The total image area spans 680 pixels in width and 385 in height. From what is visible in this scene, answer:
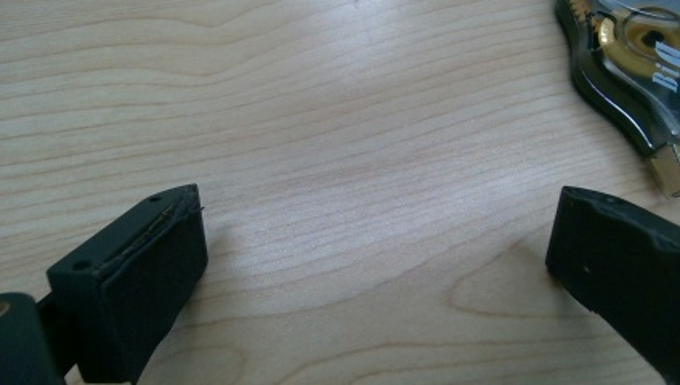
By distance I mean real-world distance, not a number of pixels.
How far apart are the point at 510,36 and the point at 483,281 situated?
94mm

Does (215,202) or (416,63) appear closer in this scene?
(215,202)

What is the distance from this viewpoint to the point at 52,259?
9.8cm

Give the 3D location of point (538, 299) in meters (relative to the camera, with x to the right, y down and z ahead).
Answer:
(0.052, 0.028, 0.091)

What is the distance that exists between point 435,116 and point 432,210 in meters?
0.034

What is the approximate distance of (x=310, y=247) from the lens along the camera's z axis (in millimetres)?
98

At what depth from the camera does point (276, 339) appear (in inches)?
3.49

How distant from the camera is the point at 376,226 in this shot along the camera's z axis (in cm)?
10.0

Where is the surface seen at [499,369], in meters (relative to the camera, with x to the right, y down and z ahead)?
(0.039, 0.043, 0.085)

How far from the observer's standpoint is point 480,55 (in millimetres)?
127

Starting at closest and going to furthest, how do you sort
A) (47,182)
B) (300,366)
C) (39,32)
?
(300,366)
(47,182)
(39,32)

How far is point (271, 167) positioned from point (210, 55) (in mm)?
54

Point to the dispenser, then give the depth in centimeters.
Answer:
[632,55], 10.8 centimeters

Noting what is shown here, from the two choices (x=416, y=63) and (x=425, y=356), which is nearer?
(x=425, y=356)

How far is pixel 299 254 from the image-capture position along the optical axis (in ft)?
0.320

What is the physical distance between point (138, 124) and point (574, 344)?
14.3cm

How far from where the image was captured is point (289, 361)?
87mm

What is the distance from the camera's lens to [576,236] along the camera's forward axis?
0.073m
